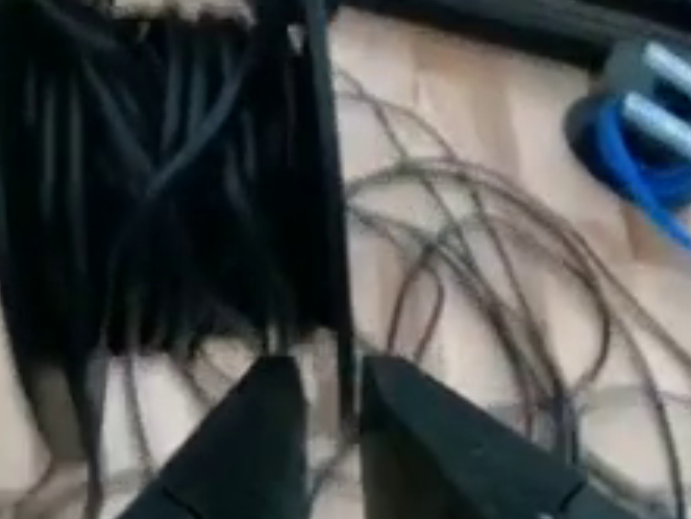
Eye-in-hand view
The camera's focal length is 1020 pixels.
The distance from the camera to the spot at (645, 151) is 17 inches.
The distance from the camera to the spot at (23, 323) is 5 inches.
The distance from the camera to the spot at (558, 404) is 14 inches.
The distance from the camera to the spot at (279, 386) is 4 inches.
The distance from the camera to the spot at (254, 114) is 5 inches.
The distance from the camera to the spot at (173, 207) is 5 inches.
